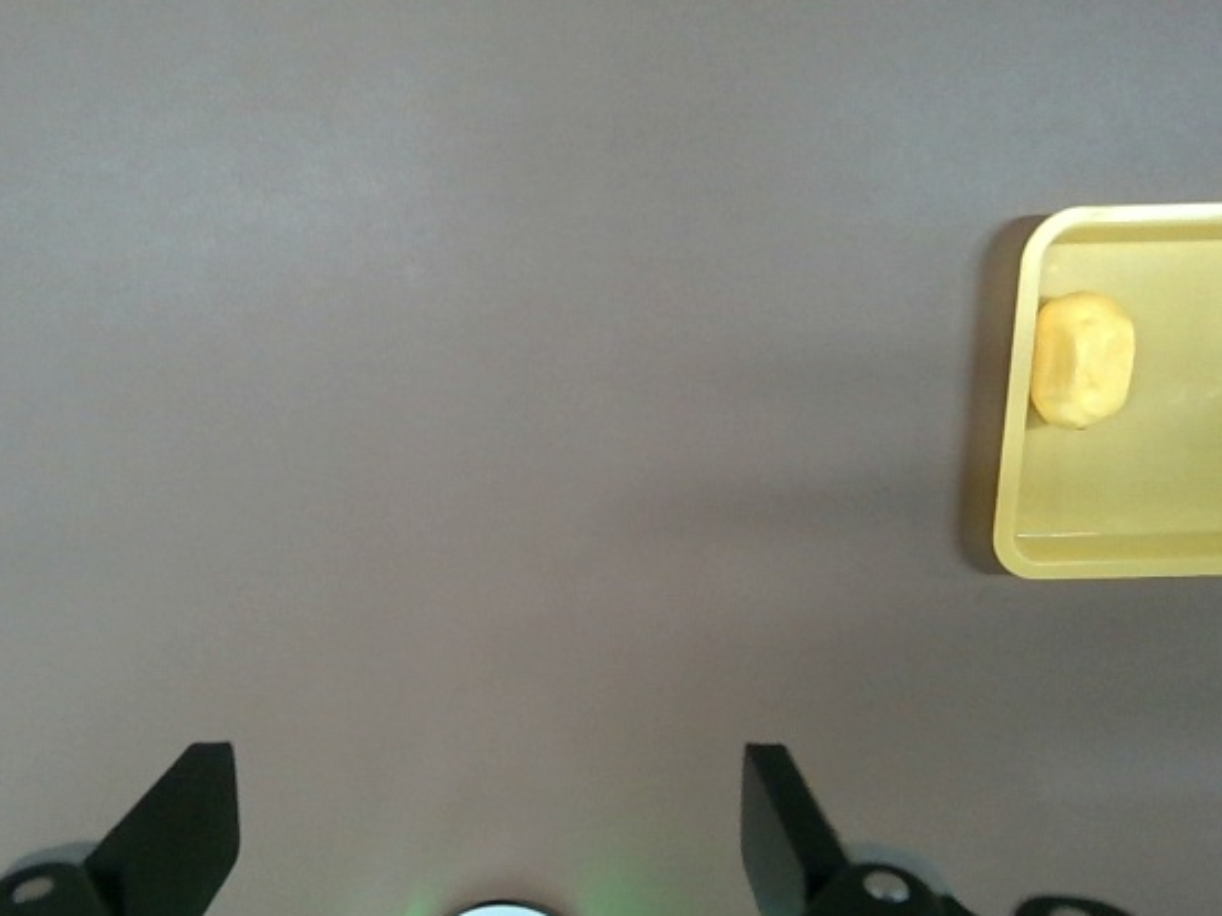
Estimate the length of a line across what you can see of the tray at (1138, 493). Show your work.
True size ≈ 26.1 cm
Edges: (1121, 207), (1121, 575)
Size in pixels = 575 - 207 = 368 px
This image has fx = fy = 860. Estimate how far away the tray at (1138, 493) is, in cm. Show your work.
Distance from the camera = focal length × true size / size in pixels = 860 × 26.1 / 368 = 61.0 cm
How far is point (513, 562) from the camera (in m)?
0.655
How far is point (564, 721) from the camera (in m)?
0.684
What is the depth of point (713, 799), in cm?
69.6
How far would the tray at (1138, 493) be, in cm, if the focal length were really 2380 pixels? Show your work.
Distance from the camera = focal length × true size / size in pixels = 2380 × 26.1 / 368 = 168.8 cm
